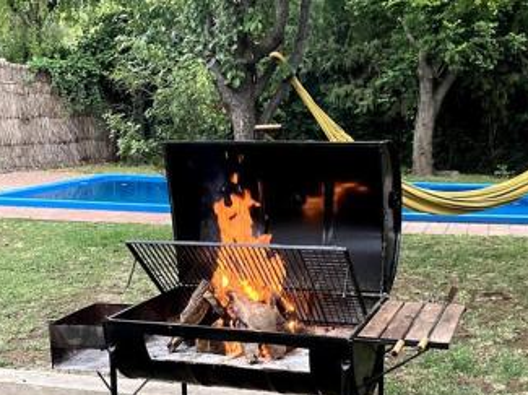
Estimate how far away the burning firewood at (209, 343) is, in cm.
253.5
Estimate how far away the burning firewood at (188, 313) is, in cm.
250.2
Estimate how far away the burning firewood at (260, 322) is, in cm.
237.7
